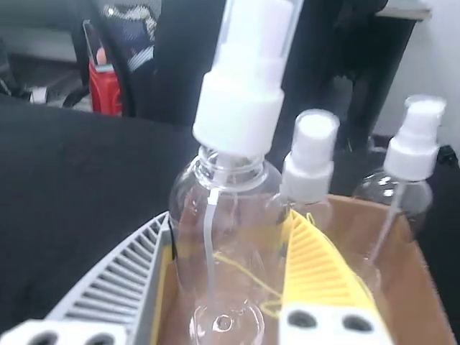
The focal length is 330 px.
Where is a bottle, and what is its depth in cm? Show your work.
Position in the image: (309, 164)
Edge pixels: (283, 168), (332, 172)
Span in pixels = sqrt((332 - 283)^2 + (172 - 168)^2) = 49 px
Real span ≈ 2.1 cm
Distance = focal length * real span / span in pixels = 330 * 2.1 / 49 = 14.1 cm
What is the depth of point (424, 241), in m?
0.29
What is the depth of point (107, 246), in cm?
26.5
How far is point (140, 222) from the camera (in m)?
0.29
